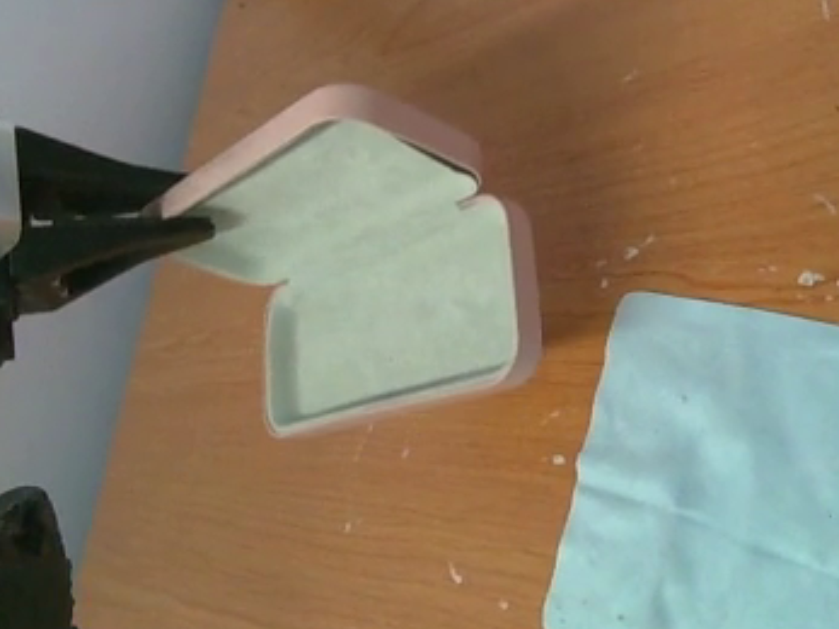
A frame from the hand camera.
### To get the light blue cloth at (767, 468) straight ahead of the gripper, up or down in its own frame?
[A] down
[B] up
[A]

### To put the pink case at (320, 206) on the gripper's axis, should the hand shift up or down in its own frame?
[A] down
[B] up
[A]

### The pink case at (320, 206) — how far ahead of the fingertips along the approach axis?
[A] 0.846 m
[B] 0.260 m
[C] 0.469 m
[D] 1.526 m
[B]

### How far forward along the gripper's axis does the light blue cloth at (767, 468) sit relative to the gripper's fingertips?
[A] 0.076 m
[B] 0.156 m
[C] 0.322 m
[B]

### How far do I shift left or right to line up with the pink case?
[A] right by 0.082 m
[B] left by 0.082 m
[B]

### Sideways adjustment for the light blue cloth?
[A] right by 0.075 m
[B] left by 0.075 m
[A]

